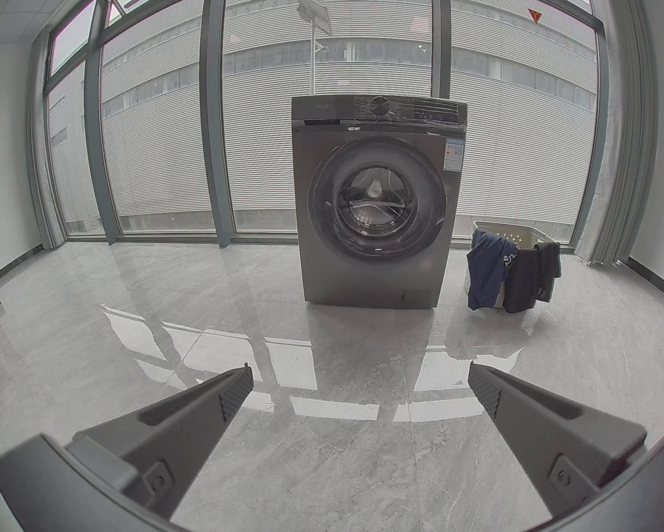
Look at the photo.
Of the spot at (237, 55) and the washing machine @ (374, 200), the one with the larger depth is the spot at (237, 55).
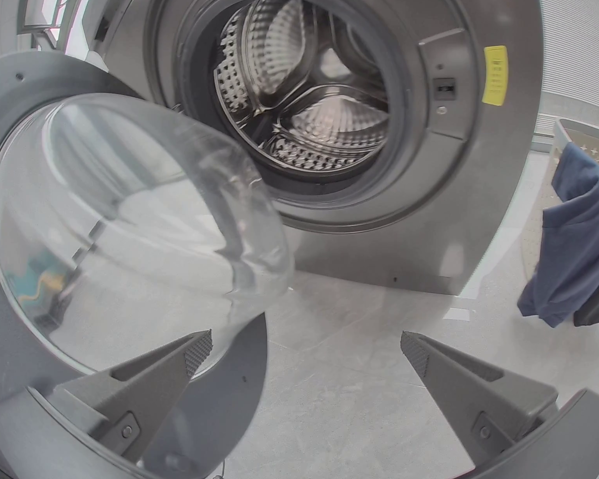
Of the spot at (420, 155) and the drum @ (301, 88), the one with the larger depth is the drum @ (301, 88).
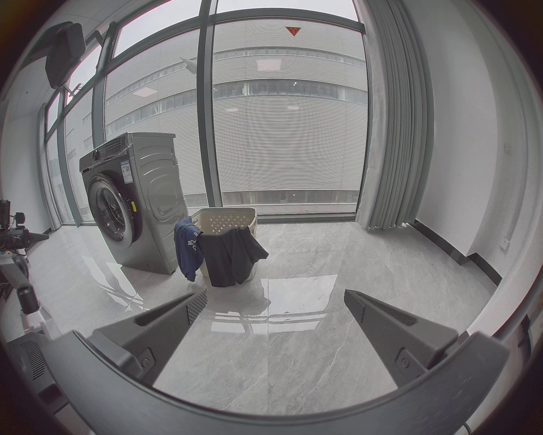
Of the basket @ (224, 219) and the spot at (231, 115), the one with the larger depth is the spot at (231, 115).
